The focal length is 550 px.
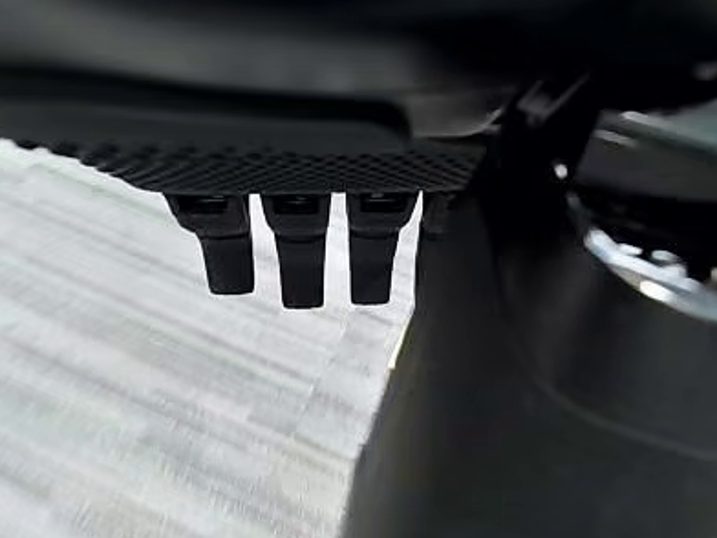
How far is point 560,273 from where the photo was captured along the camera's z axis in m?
0.060

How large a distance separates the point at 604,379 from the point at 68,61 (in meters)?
0.065

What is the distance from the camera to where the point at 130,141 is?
7.1 cm

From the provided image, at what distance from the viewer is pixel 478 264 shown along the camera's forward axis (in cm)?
7.4

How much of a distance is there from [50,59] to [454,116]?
4.4 centimetres

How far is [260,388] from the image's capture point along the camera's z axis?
71.9cm

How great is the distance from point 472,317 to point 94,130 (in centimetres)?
5.3

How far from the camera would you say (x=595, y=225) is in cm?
6.2

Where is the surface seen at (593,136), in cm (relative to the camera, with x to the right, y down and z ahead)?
(2.4, -1.3, 5.6)

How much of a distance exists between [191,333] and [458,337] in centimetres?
72.5

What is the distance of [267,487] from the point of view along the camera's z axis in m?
0.652

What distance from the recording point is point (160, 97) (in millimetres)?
61

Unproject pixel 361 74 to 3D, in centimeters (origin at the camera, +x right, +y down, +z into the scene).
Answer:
(0.0, -2.0, 5.7)

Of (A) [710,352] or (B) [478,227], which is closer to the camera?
(A) [710,352]

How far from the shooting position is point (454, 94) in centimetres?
6.0

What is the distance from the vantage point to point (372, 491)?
0.097 metres

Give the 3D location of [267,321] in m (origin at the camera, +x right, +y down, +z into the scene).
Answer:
(-0.126, 0.072, 0.773)

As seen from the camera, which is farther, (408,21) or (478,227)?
(478,227)

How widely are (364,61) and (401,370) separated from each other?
5.7cm

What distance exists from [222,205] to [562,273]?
0.095 metres
